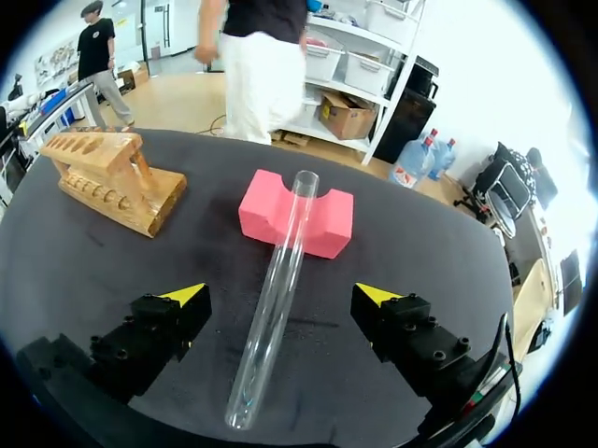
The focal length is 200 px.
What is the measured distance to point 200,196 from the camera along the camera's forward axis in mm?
178

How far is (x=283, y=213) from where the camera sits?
0.490 ft

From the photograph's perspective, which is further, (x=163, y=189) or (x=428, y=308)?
(x=163, y=189)

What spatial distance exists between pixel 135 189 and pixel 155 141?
0.142 meters

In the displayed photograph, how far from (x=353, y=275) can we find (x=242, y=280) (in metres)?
0.091

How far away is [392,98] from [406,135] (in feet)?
1.456

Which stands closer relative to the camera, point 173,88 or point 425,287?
point 425,287

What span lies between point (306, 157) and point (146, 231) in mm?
190

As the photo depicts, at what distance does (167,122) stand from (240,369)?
2143mm

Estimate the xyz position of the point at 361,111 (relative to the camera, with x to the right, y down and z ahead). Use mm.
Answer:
(510, -725, 1147)

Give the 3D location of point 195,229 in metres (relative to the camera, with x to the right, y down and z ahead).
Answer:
(-0.078, 0.010, 0.158)

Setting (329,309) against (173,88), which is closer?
(329,309)

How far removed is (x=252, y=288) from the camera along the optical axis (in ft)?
0.455

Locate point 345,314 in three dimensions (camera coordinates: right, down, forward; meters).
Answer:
(0.046, 0.076, 0.136)

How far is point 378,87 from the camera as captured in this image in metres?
0.934

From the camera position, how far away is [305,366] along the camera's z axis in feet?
0.360

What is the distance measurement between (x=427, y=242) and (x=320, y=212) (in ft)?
0.490

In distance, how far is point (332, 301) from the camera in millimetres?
141

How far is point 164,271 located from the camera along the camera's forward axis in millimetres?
133

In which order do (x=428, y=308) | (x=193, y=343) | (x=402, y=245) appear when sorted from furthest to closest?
(x=402, y=245)
(x=193, y=343)
(x=428, y=308)

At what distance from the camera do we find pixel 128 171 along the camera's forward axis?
10.0 centimetres

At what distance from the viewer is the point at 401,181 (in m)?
1.318

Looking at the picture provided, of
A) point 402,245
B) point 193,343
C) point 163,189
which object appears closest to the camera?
point 193,343
